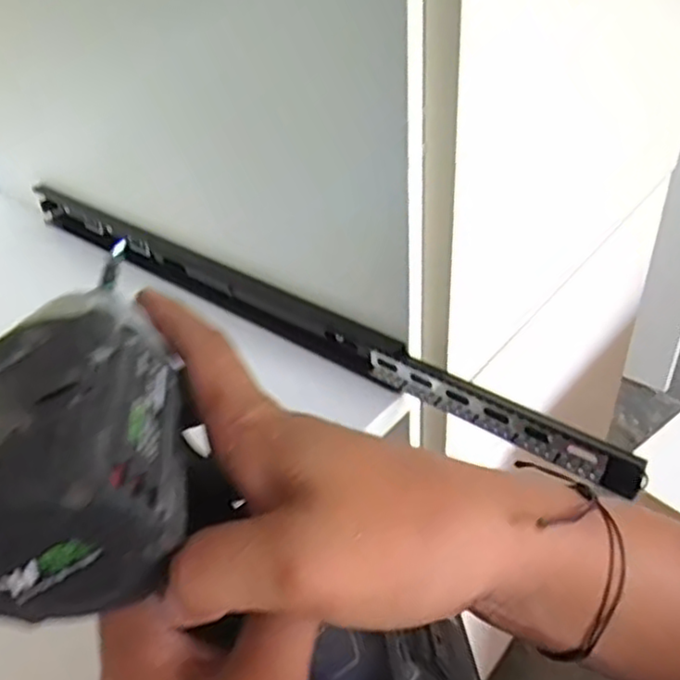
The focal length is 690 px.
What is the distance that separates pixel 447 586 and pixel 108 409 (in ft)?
0.348

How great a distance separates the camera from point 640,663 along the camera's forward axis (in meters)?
0.226

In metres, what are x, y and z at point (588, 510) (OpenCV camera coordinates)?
(0.075, 0.052, 0.209)

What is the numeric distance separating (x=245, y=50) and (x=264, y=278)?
0.227 metres

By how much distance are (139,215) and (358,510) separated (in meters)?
0.536

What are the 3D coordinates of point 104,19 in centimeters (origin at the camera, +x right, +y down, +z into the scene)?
(-20.2, -27.4, 59.4)

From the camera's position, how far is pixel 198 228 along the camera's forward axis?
2.140 ft

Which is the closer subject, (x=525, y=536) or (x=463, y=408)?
(x=525, y=536)

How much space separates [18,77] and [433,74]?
46.7 centimetres

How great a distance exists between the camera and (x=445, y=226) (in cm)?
36.0

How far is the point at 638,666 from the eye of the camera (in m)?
0.227

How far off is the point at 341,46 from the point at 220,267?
20.4 centimetres

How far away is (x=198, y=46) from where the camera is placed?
592 millimetres

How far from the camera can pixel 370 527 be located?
7.20 inches

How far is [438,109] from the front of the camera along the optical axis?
327mm

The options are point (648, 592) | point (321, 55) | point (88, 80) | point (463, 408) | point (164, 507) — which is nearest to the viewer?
point (164, 507)

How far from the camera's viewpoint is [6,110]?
645 mm

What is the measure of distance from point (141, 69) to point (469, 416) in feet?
1.426

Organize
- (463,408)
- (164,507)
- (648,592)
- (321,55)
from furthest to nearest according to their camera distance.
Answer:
(321,55), (463,408), (648,592), (164,507)

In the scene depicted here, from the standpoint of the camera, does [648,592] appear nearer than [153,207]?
Yes

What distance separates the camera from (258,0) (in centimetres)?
55.3

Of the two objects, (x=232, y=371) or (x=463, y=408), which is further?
(x=463, y=408)

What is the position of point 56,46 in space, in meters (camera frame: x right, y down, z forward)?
(-0.249, -0.258, 0.611)
